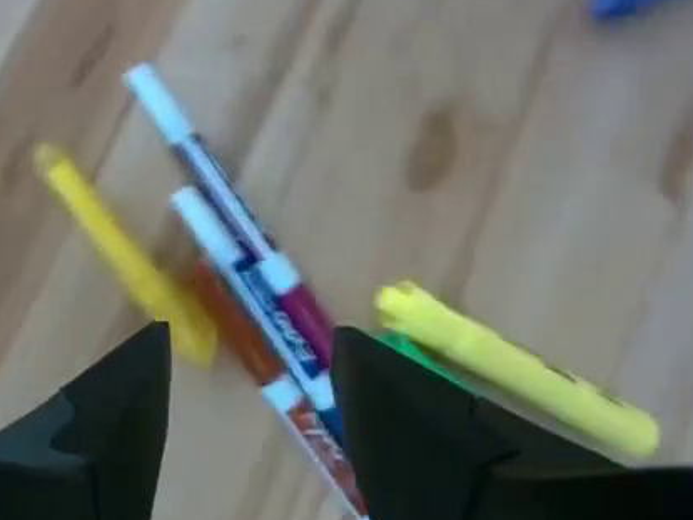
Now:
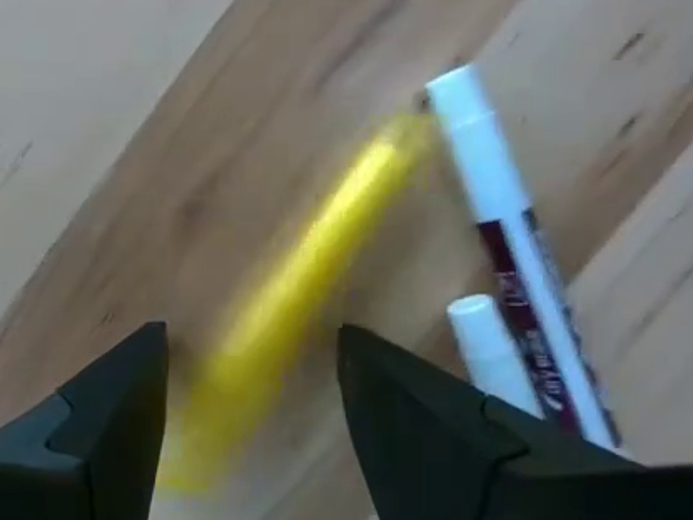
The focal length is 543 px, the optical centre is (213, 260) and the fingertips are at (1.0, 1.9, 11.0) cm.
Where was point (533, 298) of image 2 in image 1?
[213, 186]
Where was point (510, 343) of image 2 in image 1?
[212, 218]
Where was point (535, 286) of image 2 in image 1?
[215, 185]
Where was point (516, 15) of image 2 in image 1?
[169, 34]
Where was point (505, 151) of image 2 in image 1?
[173, 103]
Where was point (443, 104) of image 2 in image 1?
[135, 83]
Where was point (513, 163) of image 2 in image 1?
[179, 108]
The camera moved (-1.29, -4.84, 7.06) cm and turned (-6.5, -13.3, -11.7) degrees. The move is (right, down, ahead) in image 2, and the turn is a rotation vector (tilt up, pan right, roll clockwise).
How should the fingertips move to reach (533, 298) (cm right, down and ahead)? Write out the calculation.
Same point in image 1: (213, 186)
Lens distortion: small
Without the rotation = (213, 186) rotated by (6.5, 13.3, 11.7) degrees = (365, 134)
Parallax in x = 365 − 533 = -168 px
Pixels from centre = 365 − 213 = 152 px
Depth = (focal length × move right − pixels from centre × move ahead) ÷ parallax = (543 × (-1.29) − 152 × 7.06) ÷ (-168) = (-700.47 − 1073.12) ÷ (-168) = -1773.59 ÷ (-168) = 10.6 cm
Right of the camera = (x − centre x) × depth ÷ focal length = (533 − 213) × 10.6 ÷ 543 = 6.2 cm
Down from the camera = (y − centre y) × depth ÷ focal length = (298 − 260) × 10.6 ÷ 543 = 0.7 cm
Offset = (right, down, depth) − fingertips = (6.2, 0.7, 10.6) − (1.0, 1.9, 11.0) = (5.2, -1.2, -0.4) cm
Between the fingers? no
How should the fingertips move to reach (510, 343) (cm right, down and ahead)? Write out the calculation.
Same point in image 1: (212, 218)
Lens distortion: small
Without the rotation = (212, 218) rotated by (6.5, 13.3, 11.7) degrees = (356, 167)
Parallax in y = 167 − 343 = -176 px
Pixels from centre = 167 − 260 = -93 px
Depth = (focal length × move down − pixels from centre × move ahead) ÷ parallax = (543 × (-4.84) − (-93) × 7.06) ÷ (-176) = (-2628.12 − (-656.58)) ÷ (-176) = -1971.54 ÷ (-176) = 11.2 cm
Right of the camera = (x − centre x) × depth ÷ focal length = (510 − 213) × 11.2 ÷ 543 = 6.1 cm
Down from the camera = (y − centre y) × depth ÷ focal length = (343 − 260) × 11.2 ÷ 543 = 1.7 cm
Offset = (right, down, depth) − fingertips = (6.1, 1.7, 11.2) − (1.0, 1.9, 11.0) = (5.1, -0.2, 0.2) cm
Between the fingers? no
